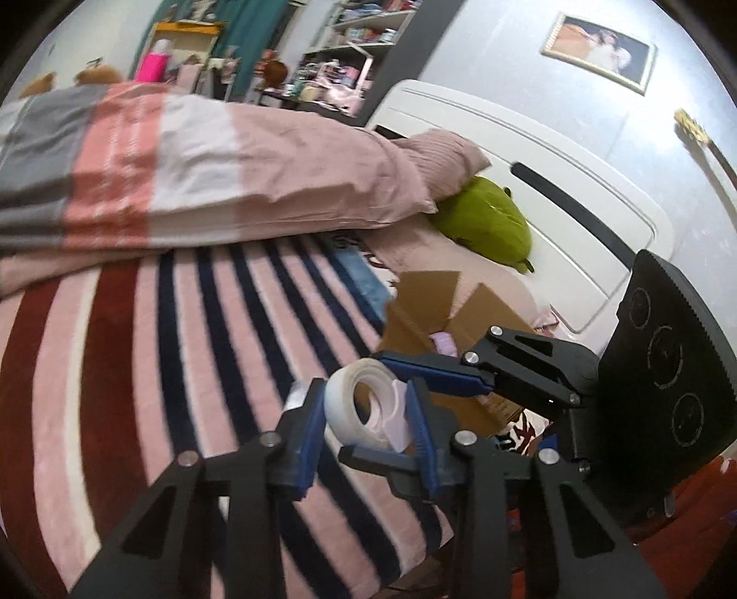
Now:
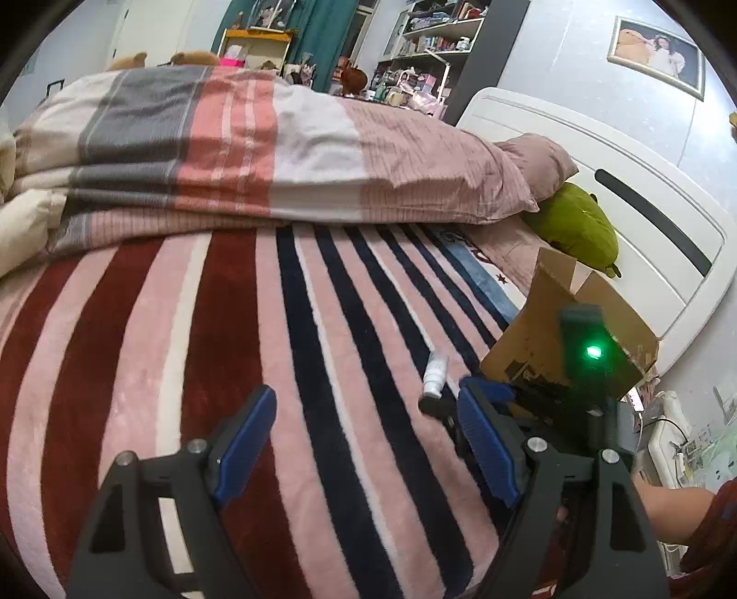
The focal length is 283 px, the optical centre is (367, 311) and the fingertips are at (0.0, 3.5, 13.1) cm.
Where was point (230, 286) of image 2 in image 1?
[111, 327]
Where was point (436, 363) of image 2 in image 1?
[295, 394]
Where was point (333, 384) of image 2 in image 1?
[196, 423]
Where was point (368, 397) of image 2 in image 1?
[230, 434]
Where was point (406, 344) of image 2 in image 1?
[272, 373]
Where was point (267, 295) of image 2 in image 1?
[143, 333]
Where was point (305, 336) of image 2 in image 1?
[173, 375]
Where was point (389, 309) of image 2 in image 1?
[258, 337]
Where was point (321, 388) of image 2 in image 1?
[185, 428]
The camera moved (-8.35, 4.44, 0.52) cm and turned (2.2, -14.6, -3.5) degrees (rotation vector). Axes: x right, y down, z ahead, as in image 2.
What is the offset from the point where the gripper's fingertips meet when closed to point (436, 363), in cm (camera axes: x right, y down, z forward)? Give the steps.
Same point in image 1: (295, 394)
Lens distortion: too large to triangulate
Depth ≈ 30.3 cm
Right of the camera ≈ 7.6 cm
Down from the camera ≈ 5.7 cm
From the fingertips = (right, down, depth) - fingertips = (7.6, 5.7, 30.3) - (0.0, 3.5, 13.1) = (7.6, 2.2, 17.2) cm
Is that point where the fingertips would close? no
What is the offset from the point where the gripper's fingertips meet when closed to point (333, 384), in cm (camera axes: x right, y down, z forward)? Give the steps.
Same point in image 1: (196, 423)
Lens distortion: too large to triangulate
Depth ≈ 26.1 cm
Right of the camera ≈ -3.2 cm
Down from the camera ≈ 6.9 cm
From the fingertips = (right, down, depth) - fingertips = (-3.2, 6.9, 26.1) - (0.0, 3.5, 13.1) = (-3.2, 3.4, 13.0) cm
Is that point where the fingertips would close? no
